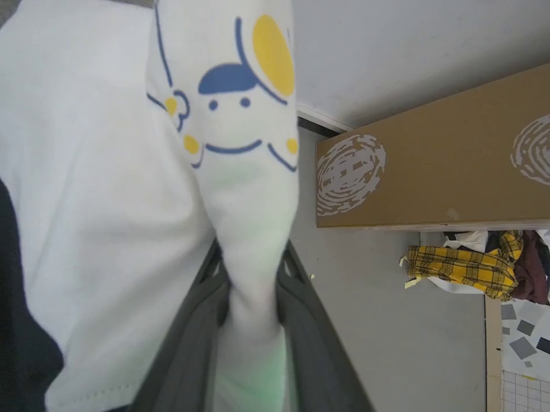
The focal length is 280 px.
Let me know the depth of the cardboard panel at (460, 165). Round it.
Maybe 56 cm.
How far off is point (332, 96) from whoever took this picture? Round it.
Roughly 68 cm from the viewpoint.
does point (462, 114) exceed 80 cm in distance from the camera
no
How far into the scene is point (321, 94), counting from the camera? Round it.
Close to 67 cm.
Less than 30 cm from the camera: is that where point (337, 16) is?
no
